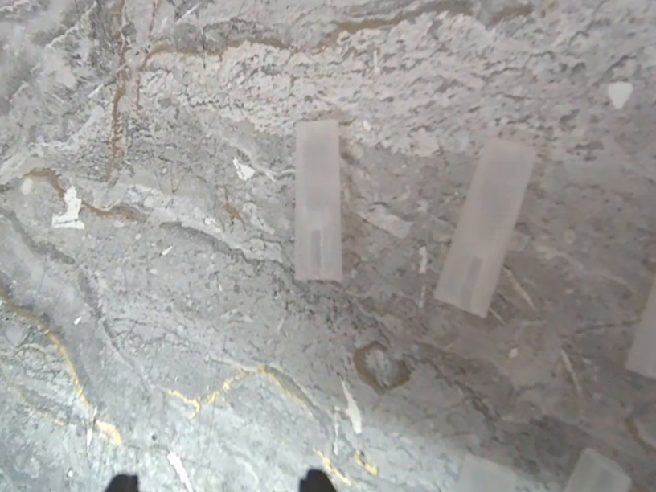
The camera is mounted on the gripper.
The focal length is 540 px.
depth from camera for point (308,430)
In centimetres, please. approximately 16.0 centimeters
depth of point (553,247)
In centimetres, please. approximately 15.0 centimeters
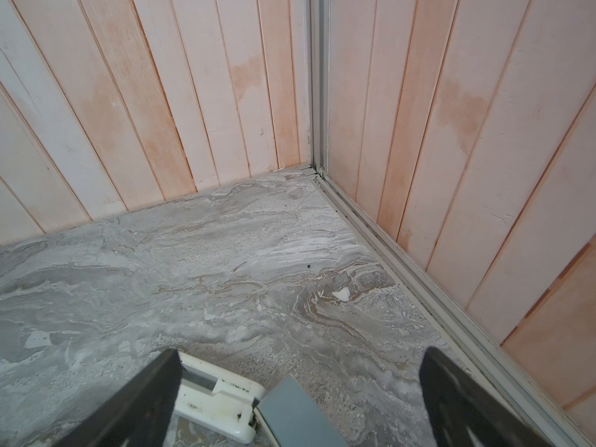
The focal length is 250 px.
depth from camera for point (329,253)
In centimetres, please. approximately 37.3 centimeters
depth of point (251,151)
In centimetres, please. approximately 52.7 centimeters
